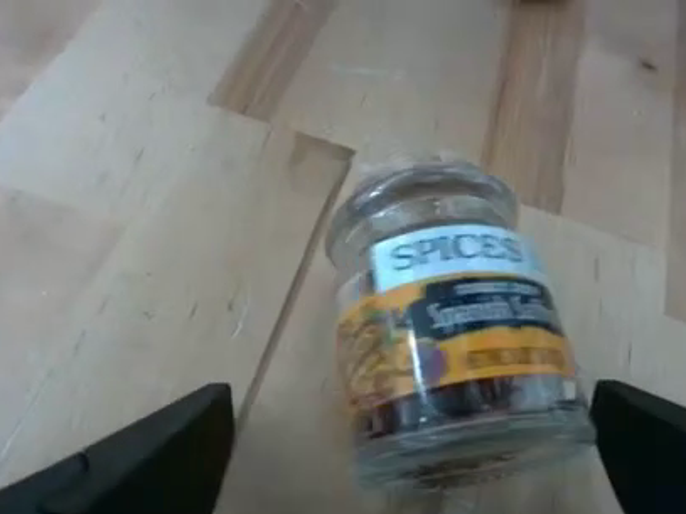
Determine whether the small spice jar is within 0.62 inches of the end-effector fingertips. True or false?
False
